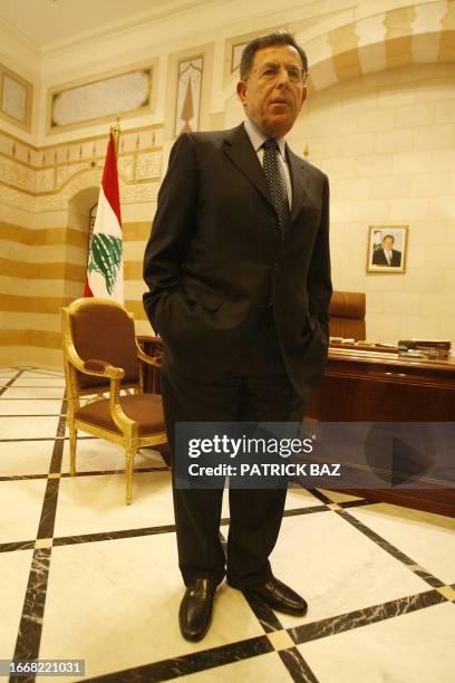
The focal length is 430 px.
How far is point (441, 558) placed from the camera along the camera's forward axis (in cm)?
189

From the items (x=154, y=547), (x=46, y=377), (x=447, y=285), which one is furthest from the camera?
(x=46, y=377)

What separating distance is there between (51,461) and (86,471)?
12.3 inches

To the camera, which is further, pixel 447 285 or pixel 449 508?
pixel 447 285

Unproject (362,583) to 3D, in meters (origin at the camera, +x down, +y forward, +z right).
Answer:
(0.94, 1.67, 0.53)

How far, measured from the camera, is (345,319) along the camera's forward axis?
4.48m

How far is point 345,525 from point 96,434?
1.43m

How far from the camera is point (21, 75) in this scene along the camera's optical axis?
24.1ft

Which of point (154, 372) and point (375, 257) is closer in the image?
point (154, 372)

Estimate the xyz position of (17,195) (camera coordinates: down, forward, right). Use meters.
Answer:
(-2.55, 7.52, -3.68)

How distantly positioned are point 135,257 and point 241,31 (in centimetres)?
350

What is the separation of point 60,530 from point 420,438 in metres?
1.93

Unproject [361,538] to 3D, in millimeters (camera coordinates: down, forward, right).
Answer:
(927, 2023, 633)

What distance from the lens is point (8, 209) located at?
7398 millimetres

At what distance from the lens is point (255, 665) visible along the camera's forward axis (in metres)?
1.23

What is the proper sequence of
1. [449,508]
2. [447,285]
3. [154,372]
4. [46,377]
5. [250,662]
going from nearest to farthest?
[250,662] < [449,508] < [154,372] < [447,285] < [46,377]

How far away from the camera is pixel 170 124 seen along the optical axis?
21.0 ft

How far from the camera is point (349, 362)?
2521 mm

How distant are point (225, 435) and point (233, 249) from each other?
1.86ft

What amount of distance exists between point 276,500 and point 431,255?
16.2 ft

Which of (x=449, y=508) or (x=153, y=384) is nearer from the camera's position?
(x=449, y=508)

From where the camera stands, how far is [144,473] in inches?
107

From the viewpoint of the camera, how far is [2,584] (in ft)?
4.97
